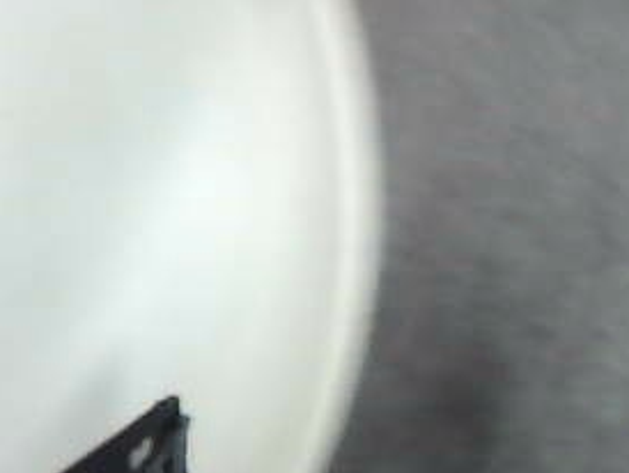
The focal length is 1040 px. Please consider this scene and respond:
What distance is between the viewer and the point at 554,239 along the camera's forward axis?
0.541ft

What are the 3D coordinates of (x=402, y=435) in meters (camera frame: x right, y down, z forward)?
(0.014, 0.032, 0.171)

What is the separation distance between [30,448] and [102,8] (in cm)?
7.1

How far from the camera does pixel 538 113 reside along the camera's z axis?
163mm

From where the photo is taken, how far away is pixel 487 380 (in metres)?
0.17

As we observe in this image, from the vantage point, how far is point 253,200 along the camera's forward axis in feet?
0.55

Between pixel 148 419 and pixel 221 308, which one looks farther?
pixel 221 308

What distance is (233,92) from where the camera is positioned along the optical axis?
0.17 m

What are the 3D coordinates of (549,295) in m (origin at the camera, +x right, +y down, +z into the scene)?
(0.038, 0.010, 0.166)

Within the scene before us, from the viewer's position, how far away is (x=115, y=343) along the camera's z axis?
0.17m

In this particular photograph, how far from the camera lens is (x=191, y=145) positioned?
169 millimetres

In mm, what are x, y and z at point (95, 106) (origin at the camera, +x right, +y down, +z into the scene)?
(-35, -21, 170)

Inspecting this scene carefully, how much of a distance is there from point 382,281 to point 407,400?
0.02 meters

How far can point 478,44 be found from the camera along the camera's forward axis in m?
0.16

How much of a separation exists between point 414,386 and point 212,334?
0.110ft

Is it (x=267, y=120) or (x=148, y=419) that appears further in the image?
(x=267, y=120)

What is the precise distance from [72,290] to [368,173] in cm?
5.1

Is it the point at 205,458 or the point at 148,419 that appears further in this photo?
the point at 205,458

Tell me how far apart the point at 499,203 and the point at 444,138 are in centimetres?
1.4

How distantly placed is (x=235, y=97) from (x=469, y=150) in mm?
38

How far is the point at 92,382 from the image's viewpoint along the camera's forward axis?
0.17 meters
